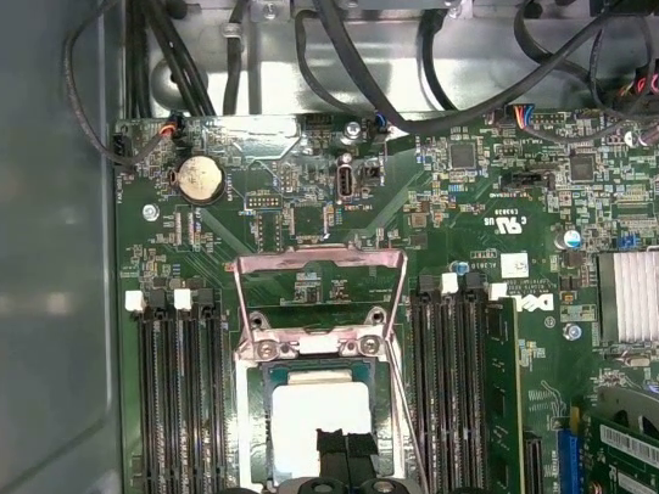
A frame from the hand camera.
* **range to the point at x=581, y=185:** 23.7 cm
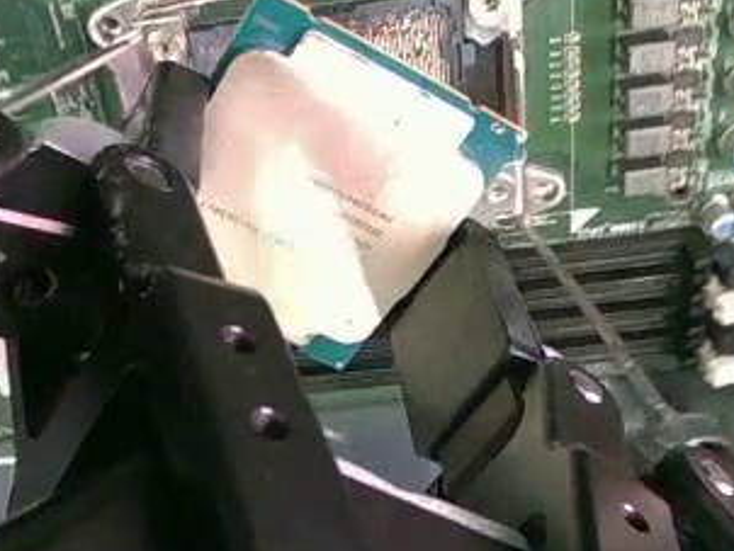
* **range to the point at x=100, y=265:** 10.0 cm
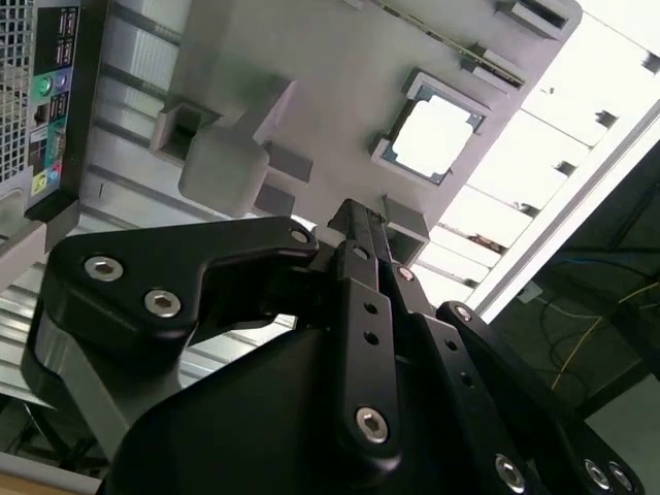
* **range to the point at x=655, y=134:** 28.2 cm
